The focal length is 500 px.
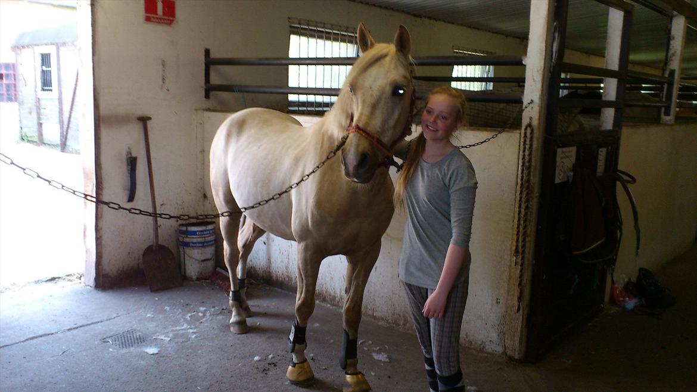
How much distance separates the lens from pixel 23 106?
11836 mm

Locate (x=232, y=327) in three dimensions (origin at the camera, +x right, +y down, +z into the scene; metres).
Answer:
(-0.72, 0.81, 3.08)

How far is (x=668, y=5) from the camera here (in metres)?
3.62

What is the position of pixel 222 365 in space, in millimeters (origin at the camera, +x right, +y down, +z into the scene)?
(-669, 900, 2656)

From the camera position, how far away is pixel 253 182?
2.79 meters

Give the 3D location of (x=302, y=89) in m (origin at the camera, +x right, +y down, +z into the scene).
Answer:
(-0.33, -0.76, 3.58)

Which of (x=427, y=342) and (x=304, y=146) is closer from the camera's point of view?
(x=427, y=342)

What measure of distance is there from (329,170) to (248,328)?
1.42 m

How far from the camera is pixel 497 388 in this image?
8.08 feet

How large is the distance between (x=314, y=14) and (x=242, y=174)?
3.03m

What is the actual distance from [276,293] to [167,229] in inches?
43.4

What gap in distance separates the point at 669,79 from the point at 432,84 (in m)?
1.89

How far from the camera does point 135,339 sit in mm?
2945

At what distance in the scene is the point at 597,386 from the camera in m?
2.51

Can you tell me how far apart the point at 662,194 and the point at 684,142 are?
0.69m

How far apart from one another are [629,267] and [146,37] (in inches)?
159

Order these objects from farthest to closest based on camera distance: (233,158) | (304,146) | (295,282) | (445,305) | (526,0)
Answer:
(526,0), (295,282), (233,158), (304,146), (445,305)

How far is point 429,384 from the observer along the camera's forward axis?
190 centimetres

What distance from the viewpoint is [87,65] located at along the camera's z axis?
358 cm

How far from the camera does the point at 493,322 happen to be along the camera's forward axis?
2.79m

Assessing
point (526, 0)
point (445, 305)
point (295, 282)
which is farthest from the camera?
point (526, 0)

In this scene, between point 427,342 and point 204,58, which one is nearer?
point 427,342

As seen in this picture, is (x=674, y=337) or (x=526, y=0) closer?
(x=674, y=337)
